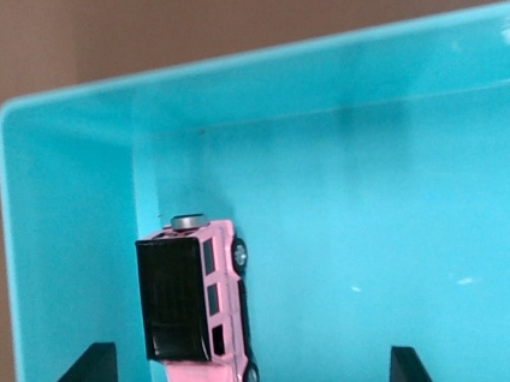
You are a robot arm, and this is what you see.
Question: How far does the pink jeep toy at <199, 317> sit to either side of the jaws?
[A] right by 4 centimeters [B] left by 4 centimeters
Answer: B

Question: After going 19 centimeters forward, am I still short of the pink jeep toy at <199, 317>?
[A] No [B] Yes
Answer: A

